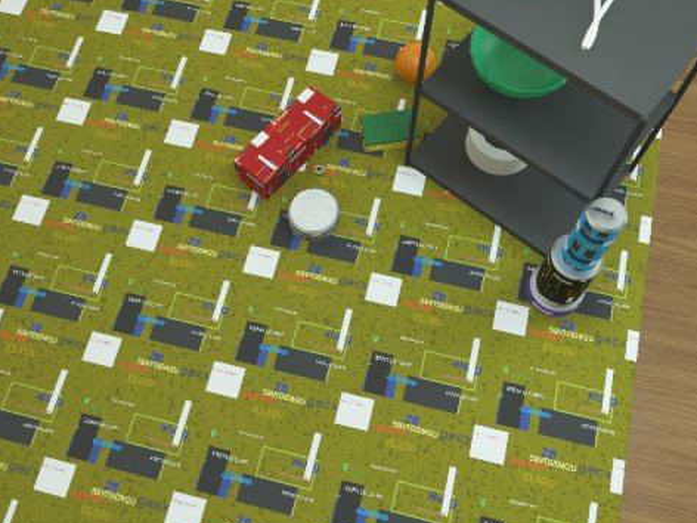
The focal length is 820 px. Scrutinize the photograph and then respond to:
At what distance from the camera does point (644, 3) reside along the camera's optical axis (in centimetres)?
102.7

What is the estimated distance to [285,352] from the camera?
128.5 centimetres

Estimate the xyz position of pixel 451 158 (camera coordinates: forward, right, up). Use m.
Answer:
(1.411, 0.174, 0.174)

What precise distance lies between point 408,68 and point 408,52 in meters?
0.028

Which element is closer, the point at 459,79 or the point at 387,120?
the point at 459,79

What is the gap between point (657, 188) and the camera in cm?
244.4

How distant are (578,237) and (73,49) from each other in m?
0.979

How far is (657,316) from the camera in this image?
2.285m

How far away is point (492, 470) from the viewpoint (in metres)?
1.217

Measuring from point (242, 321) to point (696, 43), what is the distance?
29.25 inches

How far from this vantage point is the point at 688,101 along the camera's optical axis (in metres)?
2.567

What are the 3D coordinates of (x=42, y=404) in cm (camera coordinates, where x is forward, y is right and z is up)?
(124.6, -47.2, -22.0)

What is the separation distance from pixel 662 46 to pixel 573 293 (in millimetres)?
383

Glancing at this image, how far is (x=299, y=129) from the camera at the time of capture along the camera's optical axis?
1.373 meters

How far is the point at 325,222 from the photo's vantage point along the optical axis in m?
1.337

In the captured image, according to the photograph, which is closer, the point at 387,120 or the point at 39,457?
the point at 39,457

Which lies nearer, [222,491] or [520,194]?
[222,491]
